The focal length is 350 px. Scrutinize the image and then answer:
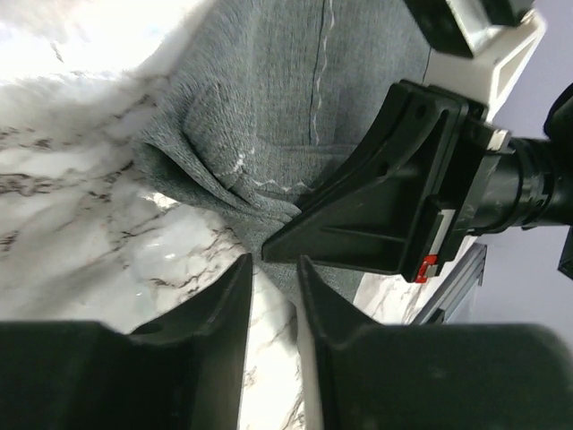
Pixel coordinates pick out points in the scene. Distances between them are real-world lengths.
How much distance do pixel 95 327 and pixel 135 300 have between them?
0.450ft

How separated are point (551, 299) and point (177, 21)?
736 millimetres

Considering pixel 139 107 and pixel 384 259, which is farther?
pixel 384 259

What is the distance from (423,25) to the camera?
179 millimetres

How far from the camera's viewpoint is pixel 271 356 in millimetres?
250

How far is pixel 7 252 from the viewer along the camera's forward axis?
0.398ft

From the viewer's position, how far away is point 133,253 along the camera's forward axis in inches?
6.15

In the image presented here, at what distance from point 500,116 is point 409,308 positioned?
358 mm

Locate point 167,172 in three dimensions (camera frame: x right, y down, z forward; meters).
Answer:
(-0.054, -0.021, 0.156)

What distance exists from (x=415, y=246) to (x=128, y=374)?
17.5 centimetres

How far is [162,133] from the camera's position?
0.148 meters

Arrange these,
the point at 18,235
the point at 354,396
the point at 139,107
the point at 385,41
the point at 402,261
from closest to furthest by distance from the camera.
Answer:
the point at 354,396
the point at 18,235
the point at 139,107
the point at 402,261
the point at 385,41

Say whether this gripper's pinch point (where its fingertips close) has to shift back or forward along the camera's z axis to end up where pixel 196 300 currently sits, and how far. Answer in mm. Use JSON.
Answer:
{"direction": "back", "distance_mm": 54}

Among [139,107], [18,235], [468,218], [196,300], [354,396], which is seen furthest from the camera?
[468,218]

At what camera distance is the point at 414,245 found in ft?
0.641

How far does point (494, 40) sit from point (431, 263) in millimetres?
115

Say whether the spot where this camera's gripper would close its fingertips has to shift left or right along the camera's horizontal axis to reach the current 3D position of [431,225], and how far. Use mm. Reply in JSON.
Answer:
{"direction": "right", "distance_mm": 80}

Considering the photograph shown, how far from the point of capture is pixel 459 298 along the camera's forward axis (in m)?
0.632

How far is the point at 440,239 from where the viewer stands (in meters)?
0.188

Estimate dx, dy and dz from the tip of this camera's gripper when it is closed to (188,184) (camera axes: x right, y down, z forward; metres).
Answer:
(-0.041, -0.035, 0.015)

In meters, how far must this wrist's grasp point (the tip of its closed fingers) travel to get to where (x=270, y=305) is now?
0.096

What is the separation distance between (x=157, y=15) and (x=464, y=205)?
6.50 inches

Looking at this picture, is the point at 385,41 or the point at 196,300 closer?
the point at 196,300

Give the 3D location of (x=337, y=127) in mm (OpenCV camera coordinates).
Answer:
(35, -65, 248)

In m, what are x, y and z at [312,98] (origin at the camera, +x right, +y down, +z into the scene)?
(0.015, -0.076, 0.222)

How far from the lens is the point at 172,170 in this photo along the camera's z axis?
158 millimetres
